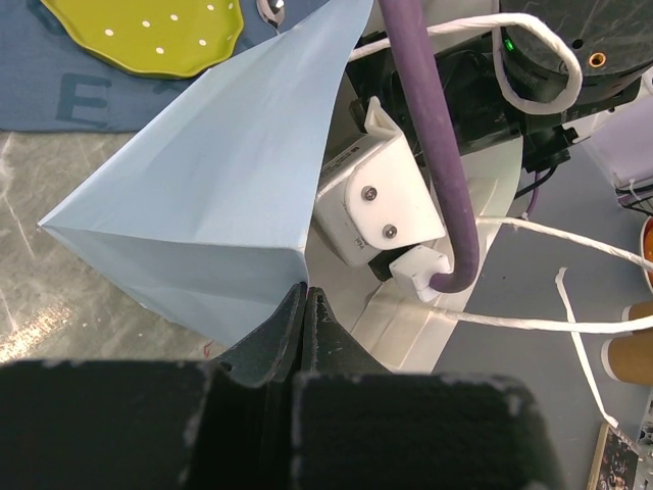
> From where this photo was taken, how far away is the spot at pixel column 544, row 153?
473 millimeters
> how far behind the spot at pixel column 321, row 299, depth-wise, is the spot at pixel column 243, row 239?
21 millimeters
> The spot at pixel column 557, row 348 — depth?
564 millimeters
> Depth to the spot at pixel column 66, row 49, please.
377 millimeters
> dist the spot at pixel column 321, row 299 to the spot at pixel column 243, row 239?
41 millimeters
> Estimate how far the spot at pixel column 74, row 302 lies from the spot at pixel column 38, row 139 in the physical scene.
151 millimeters
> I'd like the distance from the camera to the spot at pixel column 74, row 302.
334 millimeters
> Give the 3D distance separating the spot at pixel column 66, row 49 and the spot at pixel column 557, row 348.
693 millimeters
